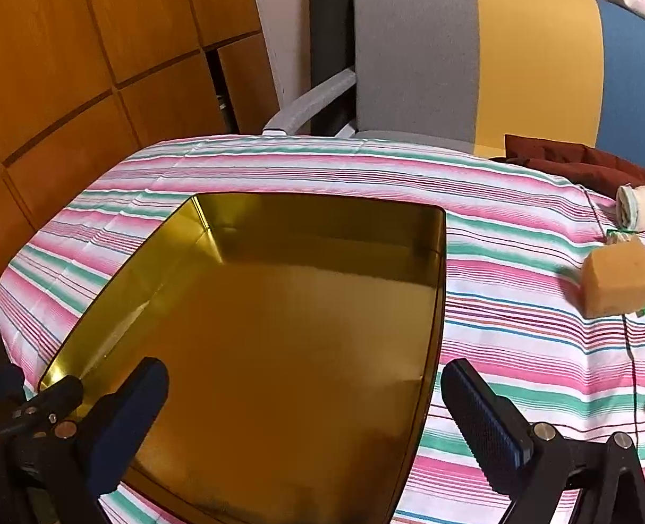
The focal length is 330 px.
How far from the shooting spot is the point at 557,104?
0.64 meters

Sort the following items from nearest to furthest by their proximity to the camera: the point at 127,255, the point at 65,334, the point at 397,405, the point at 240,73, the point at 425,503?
the point at 425,503 → the point at 397,405 → the point at 65,334 → the point at 127,255 → the point at 240,73

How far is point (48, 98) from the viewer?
1.592 ft

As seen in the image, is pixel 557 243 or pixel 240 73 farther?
pixel 240 73

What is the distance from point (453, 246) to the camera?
0.29 meters

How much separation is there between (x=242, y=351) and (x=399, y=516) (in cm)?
17.0

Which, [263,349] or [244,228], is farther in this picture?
[244,228]

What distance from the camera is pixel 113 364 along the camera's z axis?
246mm

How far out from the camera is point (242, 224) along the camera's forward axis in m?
0.35

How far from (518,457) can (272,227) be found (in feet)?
1.03

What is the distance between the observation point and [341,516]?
15.1 cm

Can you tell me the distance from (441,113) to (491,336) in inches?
31.90

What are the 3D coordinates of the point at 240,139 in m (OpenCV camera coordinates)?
(-0.151, -0.231, 0.570)

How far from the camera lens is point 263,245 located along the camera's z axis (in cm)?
33.6

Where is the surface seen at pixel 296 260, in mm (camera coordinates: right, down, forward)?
(-25, -1, 313)

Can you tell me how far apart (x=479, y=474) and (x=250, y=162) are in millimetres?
489

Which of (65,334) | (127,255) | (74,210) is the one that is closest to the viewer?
(65,334)

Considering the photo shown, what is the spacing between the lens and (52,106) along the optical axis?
1.650 ft

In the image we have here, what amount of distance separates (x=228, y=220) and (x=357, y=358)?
0.707 feet

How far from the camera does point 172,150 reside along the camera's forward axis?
607 millimetres

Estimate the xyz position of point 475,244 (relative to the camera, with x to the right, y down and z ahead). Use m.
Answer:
(0.148, -0.017, 0.290)

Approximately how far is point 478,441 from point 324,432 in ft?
0.45

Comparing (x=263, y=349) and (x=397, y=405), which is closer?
(x=397, y=405)
